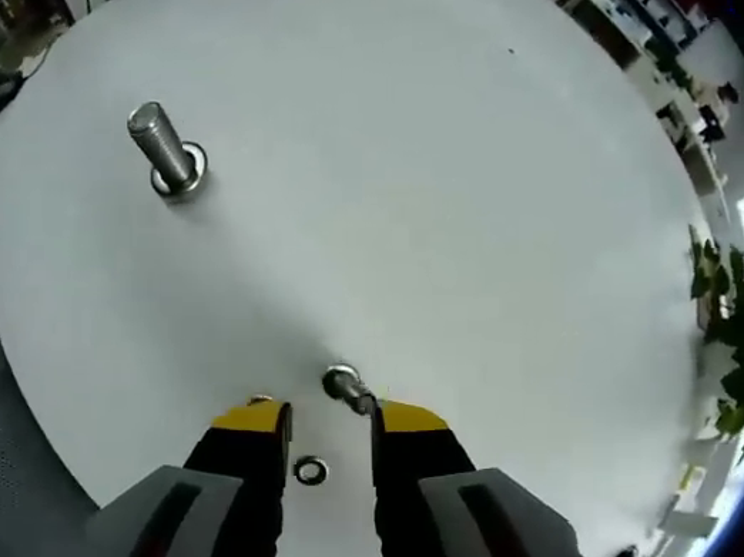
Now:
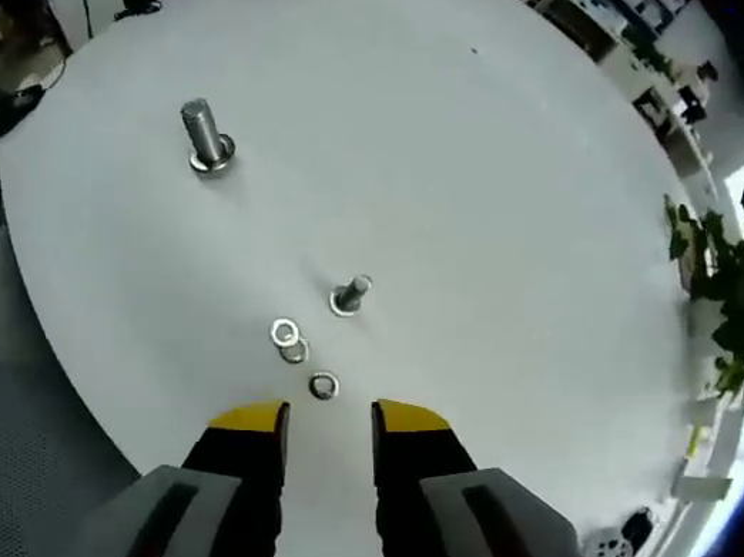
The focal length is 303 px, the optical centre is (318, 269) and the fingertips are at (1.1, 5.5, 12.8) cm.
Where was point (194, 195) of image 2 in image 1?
[161, 221]
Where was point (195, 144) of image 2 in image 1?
[153, 161]
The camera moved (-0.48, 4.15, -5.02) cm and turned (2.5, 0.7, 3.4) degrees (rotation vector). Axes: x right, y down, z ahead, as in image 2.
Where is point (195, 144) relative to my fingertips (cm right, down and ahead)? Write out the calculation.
Match in image 1: (153, 161)
Lens distortion: too large to triangulate
Depth by eye ≈ 18.3 cm
Right of the camera ≈ -8.5 cm
Down from the camera ≈ -8.6 cm
Offset = (right, down, depth) − fingertips = (-8.5, -8.6, 18.3) − (1.1, 5.5, 12.8) = (-9.6, -14.1, 5.5) cm
Is that point where the fingertips would close? no
